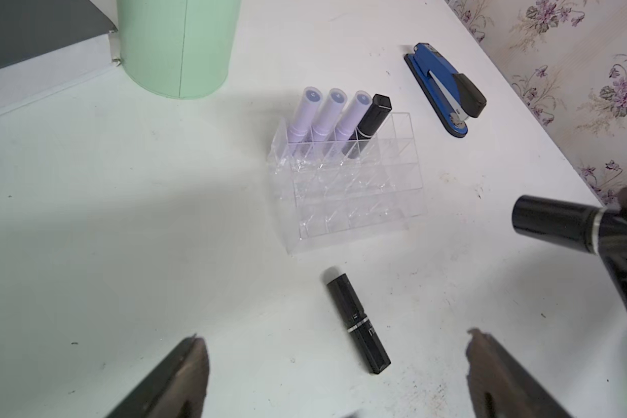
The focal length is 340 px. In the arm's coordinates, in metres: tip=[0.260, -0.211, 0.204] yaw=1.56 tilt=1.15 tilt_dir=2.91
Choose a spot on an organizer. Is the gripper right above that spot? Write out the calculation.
Organizer: at (344, 186)
Where the gripper would land: (220, 395)
Offset right in the image: about 0.094 m
Offset up in the image: about 0.178 m
Image right, in the arm's axes = (cos(yaw), sin(yaw)) = (cos(1.56), sin(1.56)) = (0.011, 1.000)
Image up, in the arm's axes = (-sin(yaw), cos(yaw)) = (-1.000, 0.011)
Move = offset right * image right + offset up * image up = 0.094 * (0.011, 1.000) + 0.178 * (-1.000, 0.011) = (-0.177, 0.096) m
Goal = tip + move = (0.260, -0.211) + (-0.177, 0.096) = (0.083, -0.115) m
Distance to move = sqrt((-0.177)^2 + 0.096^2) = 0.201 m
Lined up (within 0.02 m)? 0.201 >= 0.02, so no
